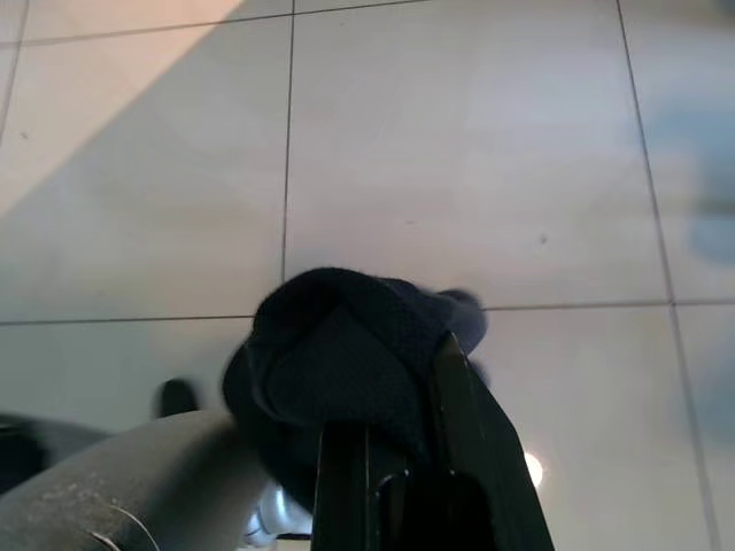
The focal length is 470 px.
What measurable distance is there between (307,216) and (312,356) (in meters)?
0.613

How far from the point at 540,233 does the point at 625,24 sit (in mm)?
397

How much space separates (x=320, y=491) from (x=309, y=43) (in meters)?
0.846

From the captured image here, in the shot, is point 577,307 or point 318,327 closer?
point 318,327

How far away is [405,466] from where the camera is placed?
66 mm

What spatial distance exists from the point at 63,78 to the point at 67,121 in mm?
106

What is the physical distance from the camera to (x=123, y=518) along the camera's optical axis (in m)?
0.166

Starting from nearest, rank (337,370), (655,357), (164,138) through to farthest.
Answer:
(337,370), (655,357), (164,138)

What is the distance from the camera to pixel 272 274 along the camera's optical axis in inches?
27.72

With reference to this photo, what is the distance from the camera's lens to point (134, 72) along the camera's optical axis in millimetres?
870

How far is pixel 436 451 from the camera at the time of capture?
6.7cm

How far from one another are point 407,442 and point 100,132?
923mm

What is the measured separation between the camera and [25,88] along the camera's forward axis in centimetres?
87.7

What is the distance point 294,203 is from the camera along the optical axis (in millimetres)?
702

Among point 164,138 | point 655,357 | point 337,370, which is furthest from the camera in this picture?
point 164,138

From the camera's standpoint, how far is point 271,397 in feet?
0.274

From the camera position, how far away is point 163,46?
82.9cm

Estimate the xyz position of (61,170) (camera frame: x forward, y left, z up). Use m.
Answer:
(0.841, 0.556, 0.185)

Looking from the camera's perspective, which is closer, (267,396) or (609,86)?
(267,396)

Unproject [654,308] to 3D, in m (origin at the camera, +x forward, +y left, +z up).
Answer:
(0.602, -0.375, -0.047)

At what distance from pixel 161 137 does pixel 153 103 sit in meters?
0.066

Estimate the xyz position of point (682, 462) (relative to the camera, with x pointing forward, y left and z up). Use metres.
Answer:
(0.558, -0.382, -0.230)

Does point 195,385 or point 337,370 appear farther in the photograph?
point 195,385
